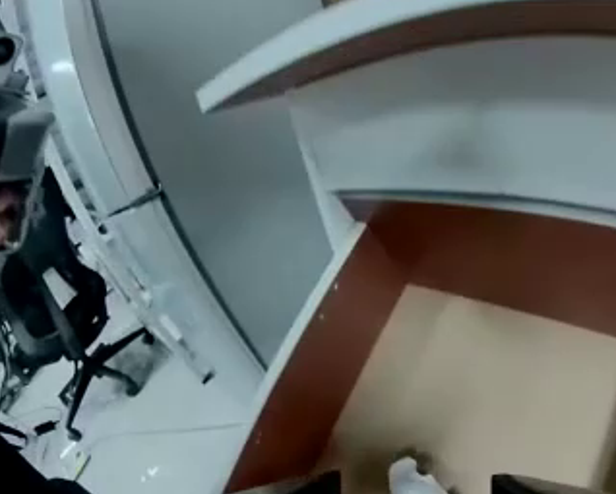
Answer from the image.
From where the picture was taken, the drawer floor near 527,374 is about 196 millimeters away.
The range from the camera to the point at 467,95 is 129 millimeters.
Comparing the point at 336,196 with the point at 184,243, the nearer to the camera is the point at 336,196.
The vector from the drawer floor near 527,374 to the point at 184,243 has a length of 562 millimeters.
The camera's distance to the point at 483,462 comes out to 176 millimeters.
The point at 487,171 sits 145 millimeters from the camera.
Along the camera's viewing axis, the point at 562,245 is 139 millimeters out.
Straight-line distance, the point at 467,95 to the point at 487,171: 43 millimeters.
